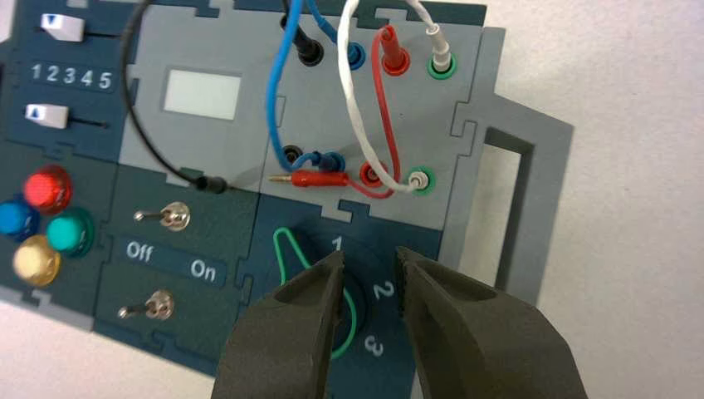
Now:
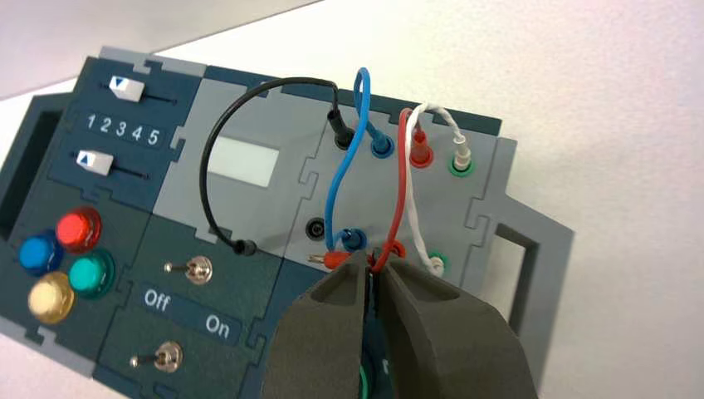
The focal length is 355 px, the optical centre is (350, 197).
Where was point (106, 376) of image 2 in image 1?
[106, 329]
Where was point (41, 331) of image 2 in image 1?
[35, 293]
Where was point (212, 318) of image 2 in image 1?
[197, 263]
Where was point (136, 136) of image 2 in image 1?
[86, 82]
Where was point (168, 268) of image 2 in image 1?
[139, 216]
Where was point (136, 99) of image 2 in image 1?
[78, 38]
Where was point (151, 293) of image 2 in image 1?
[133, 246]
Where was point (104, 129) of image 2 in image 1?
[51, 78]
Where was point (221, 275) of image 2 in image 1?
[199, 219]
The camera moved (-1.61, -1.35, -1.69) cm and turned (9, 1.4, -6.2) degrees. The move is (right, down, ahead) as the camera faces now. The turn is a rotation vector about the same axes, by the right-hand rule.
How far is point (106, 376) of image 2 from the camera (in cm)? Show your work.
Match in image 1: (106, 329)
Lens distortion: small
Without the rotation = (106, 329) rotated by (-9, -1.4, 6.2) degrees = (58, 369)
Parallax in x = 58 - 106 = -48 px
Pixels from centre = 58 - 350 = -292 px
Depth = (focal length × move right - pixels from centre × move ahead) / parallax = (355 × (-1.61) - (-292) × (-1.69)) / (-48) = (-571.55 - 493.48) / (-48) = -1065.03 / (-48) = 22.2 cm
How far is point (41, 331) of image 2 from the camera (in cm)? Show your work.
Match in image 1: (35, 293)
Lens distortion: small
Without the rotation = (35, 293) rotated by (-9, -1.4, 6.2) degrees = (-10, 320)
Parallax in x = -10 - 41 = -51 px
Pixels from centre = -10 - 350 = -360 px
Depth = (focal length × move right - pixels from centre × move ahead) / parallax = (355 × (-1.61) - (-360) × (-1.69)) / (-51) = (-571.55 - 608.4) / (-51) = -1179.95 / (-51) = 23.1 cm
